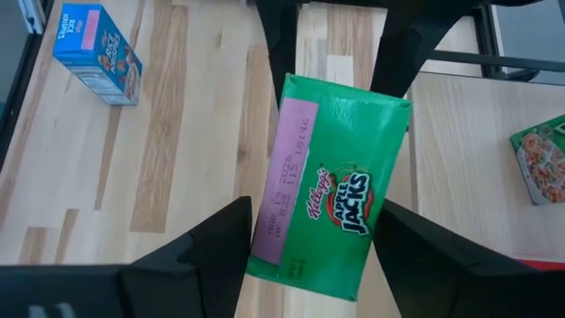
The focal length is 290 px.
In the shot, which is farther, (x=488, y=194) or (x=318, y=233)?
(x=488, y=194)

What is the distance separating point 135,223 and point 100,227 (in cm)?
4.6

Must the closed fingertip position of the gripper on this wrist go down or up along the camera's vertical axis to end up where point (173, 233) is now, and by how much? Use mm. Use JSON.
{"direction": "down", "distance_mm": 80}

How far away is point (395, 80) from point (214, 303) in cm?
11.2

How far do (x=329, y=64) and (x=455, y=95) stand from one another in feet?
0.722

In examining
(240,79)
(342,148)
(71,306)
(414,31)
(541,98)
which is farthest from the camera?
(240,79)

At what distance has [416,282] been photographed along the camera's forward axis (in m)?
0.075

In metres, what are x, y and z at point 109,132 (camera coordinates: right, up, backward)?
(-0.258, 0.042, -0.414)

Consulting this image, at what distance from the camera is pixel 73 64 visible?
12.70 inches

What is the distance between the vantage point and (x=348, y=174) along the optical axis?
9.0 centimetres

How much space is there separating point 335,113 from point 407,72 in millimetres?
55

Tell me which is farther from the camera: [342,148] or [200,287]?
[342,148]

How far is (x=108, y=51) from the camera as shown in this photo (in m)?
0.343

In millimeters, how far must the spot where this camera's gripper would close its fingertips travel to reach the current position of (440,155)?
225

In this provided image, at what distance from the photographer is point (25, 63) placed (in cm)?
43.0

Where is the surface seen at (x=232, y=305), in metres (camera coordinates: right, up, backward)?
(-0.015, -0.041, -0.081)

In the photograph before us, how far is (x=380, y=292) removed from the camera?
0.385 meters

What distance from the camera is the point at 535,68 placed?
0.901 feet

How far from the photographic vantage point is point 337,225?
91 mm

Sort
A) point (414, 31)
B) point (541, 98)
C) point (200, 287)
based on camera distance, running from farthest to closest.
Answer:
point (541, 98), point (414, 31), point (200, 287)

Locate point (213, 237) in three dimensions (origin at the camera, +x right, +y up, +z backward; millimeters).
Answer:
(-18, -19, -71)

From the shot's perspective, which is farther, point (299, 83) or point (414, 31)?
point (414, 31)

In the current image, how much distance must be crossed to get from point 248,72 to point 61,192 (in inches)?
12.51

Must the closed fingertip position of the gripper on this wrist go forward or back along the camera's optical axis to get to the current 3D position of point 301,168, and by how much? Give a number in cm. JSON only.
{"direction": "back", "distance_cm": 1.8}

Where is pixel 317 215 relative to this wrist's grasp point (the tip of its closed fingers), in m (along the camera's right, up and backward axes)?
(0.000, 0.001, 0.018)

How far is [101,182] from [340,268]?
0.410 m

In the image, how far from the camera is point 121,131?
416 millimetres
